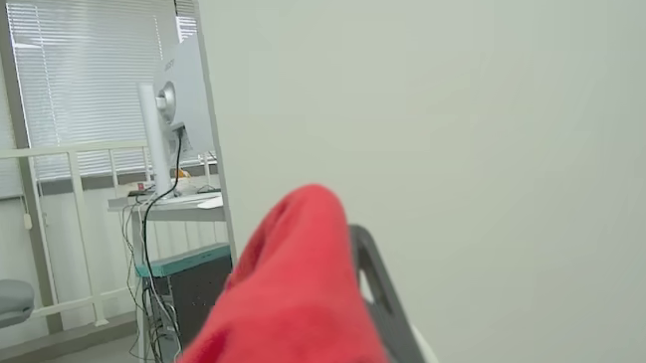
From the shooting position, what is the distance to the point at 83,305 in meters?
2.520

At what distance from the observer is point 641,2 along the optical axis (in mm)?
308

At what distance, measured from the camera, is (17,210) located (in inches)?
93.76

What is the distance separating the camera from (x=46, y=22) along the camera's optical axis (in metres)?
2.475

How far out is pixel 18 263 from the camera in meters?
2.390

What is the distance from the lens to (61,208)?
2474 mm

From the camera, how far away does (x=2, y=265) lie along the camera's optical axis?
235.0 cm

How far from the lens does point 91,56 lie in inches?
101.76

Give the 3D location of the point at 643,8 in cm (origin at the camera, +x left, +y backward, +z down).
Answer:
(-20.6, -30.7, -11.1)

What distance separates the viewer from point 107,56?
2634mm

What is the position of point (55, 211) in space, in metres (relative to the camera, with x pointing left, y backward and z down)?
(1.336, -2.458, 0.149)
